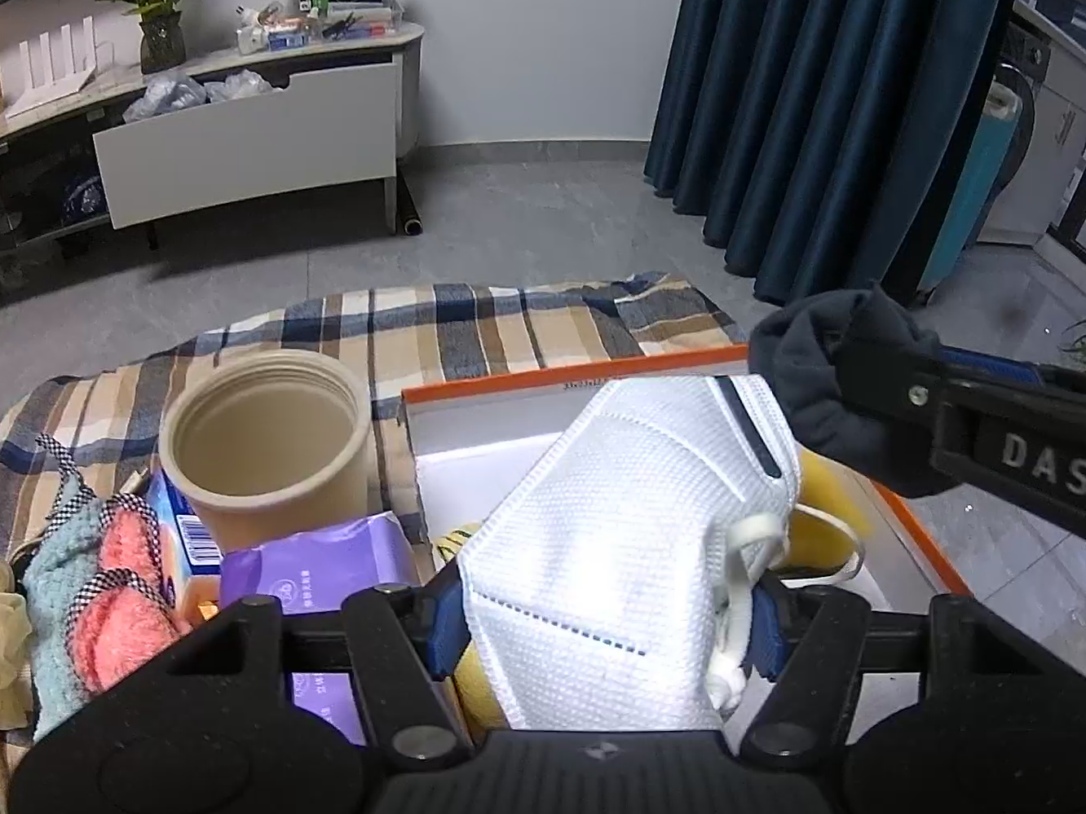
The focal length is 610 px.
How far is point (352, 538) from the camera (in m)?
0.18
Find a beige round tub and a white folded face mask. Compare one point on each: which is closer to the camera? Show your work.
Beige round tub: at (263, 437), depth: about 24.4 cm
White folded face mask: at (626, 534), depth: about 12.5 cm
Compare the depths: 12.5 < 24.4
Closer to the camera: white folded face mask
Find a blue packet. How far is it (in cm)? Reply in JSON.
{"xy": [182, 526], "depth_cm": 22.5}
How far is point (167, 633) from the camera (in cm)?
18.4
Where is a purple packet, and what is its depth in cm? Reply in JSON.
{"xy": [324, 575], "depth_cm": 17.4}
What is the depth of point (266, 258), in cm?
115.8
